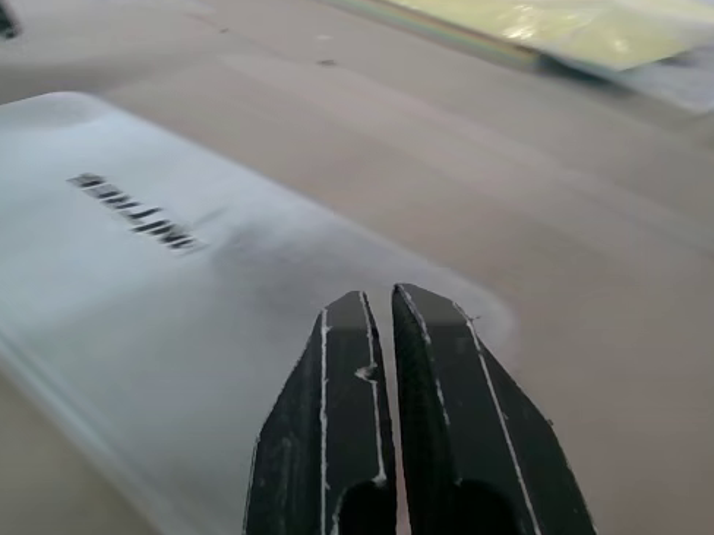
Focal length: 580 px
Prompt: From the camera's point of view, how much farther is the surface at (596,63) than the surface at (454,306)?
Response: 26 centimeters

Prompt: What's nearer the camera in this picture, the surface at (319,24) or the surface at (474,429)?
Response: the surface at (474,429)

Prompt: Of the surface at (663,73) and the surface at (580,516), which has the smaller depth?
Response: the surface at (580,516)

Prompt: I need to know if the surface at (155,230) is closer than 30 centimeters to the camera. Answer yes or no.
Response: yes

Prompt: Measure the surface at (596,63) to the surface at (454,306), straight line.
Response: 31 centimeters

